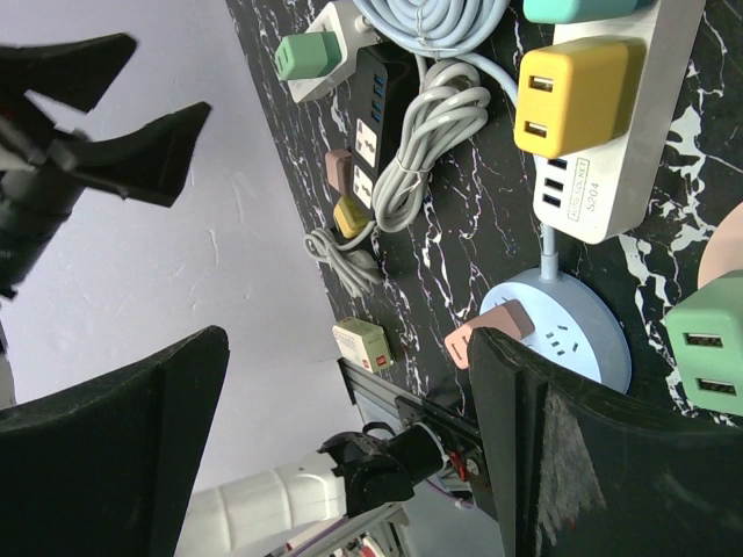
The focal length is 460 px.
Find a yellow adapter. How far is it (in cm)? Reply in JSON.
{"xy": [578, 84], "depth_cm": 16.9}
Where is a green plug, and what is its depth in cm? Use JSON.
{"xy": [310, 55], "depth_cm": 38.0}
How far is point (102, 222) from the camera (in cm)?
66.6
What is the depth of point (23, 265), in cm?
34.0
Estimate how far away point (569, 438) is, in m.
0.078
